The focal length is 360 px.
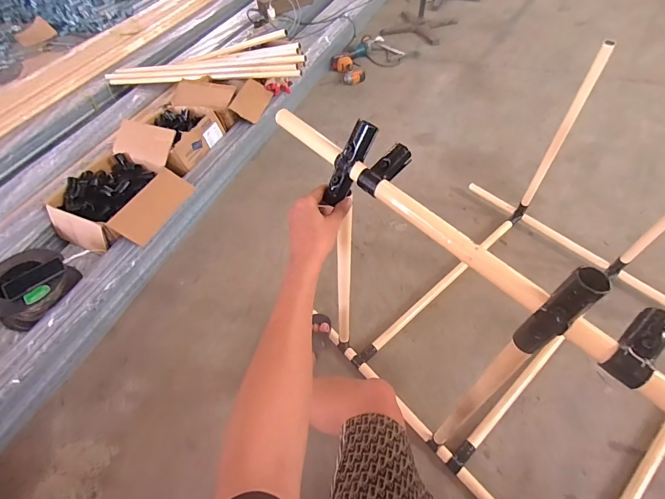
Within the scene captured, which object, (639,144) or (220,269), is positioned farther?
(639,144)

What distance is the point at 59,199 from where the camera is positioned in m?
1.257

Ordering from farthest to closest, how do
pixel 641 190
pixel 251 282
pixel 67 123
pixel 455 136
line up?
1. pixel 67 123
2. pixel 455 136
3. pixel 641 190
4. pixel 251 282

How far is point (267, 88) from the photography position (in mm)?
1713

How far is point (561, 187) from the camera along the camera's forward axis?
145.8 centimetres

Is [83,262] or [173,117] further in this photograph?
[173,117]

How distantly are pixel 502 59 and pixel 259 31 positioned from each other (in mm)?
1429

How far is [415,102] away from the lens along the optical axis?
6.400 ft

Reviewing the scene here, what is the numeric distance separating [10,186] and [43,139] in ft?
1.258

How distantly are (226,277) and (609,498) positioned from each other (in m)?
1.201

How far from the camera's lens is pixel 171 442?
3.115ft

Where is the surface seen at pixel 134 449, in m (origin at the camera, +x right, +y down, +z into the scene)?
(-0.517, 0.522, 0.938)

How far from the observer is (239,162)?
5.140 ft

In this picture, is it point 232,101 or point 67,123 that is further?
point 67,123

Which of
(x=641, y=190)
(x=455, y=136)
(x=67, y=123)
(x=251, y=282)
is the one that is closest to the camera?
(x=251, y=282)

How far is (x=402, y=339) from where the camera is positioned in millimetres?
1095

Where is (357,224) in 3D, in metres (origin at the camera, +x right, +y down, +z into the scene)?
(0.094, -0.093, 1.346)

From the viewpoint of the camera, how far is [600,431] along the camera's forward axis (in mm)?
921

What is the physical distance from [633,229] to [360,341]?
3.490 ft

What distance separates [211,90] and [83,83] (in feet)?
3.566

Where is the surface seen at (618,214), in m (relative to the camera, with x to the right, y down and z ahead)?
(1.082, -0.132, 1.357)

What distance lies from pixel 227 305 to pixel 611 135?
180.4 centimetres

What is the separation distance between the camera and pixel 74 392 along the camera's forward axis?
1010mm
